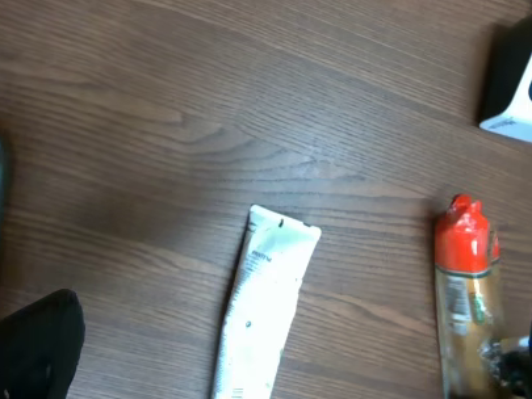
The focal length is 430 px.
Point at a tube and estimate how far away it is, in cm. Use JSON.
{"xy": [279, 246], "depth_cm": 39.0}
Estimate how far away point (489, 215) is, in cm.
46.1
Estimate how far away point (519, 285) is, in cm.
47.0
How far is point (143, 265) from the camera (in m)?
0.380
